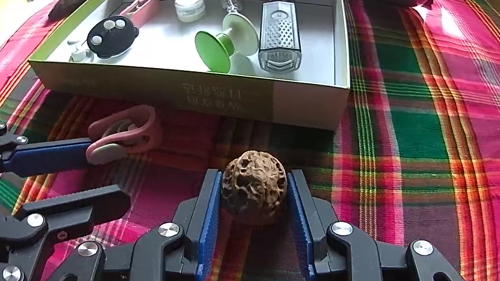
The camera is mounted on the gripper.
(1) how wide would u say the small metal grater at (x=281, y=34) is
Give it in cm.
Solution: 2.6 centimeters
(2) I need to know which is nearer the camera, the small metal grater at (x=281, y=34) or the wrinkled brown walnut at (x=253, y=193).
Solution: the wrinkled brown walnut
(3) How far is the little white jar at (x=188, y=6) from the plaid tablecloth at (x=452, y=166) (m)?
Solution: 0.236 meters
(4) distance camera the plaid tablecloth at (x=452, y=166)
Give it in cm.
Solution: 12.8 centimeters
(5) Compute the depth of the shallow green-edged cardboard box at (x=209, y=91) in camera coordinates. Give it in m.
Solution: 0.147 meters
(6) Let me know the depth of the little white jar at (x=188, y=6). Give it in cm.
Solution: 22.4 centimeters
